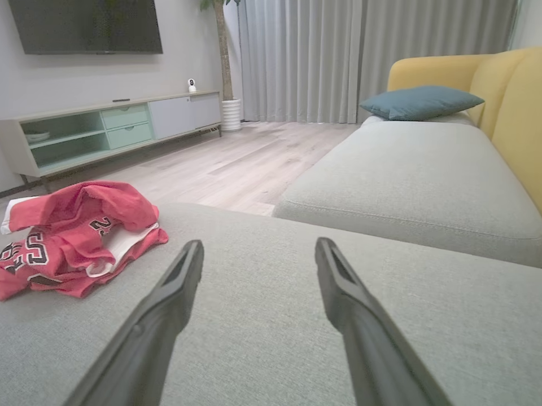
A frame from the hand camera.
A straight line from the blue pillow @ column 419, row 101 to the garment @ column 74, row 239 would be 1.67 meters long.
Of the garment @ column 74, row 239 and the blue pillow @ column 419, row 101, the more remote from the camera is the blue pillow.
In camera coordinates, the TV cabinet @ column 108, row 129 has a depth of 2.10 meters.
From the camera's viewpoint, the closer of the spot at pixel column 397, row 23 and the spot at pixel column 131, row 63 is the spot at pixel column 131, row 63.
